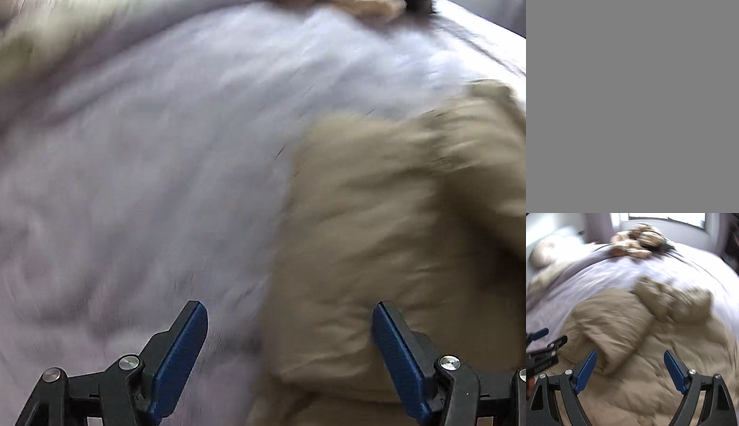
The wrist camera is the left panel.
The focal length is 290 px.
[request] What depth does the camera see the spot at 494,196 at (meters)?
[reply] 0.108 m
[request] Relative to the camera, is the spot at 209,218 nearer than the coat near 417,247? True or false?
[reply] false
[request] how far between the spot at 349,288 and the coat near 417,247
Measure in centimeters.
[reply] 3.8 cm
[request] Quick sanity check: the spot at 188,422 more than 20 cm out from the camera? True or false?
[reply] false
